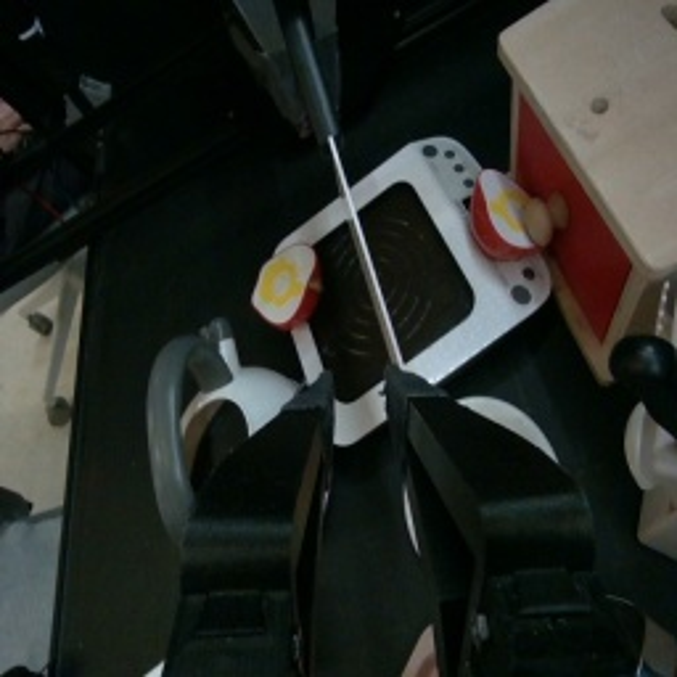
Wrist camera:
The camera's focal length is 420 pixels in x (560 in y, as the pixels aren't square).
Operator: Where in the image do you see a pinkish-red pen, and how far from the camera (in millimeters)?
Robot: I can't answer that: there isn't a pinkish-red pen in the photo.
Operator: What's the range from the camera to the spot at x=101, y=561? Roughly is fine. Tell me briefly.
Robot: 329 mm, roughly.
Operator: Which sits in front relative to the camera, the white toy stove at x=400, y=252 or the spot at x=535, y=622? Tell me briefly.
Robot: The spot at x=535, y=622 is nearer.
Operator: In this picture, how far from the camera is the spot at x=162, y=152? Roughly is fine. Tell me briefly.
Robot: Depth: 488 mm.
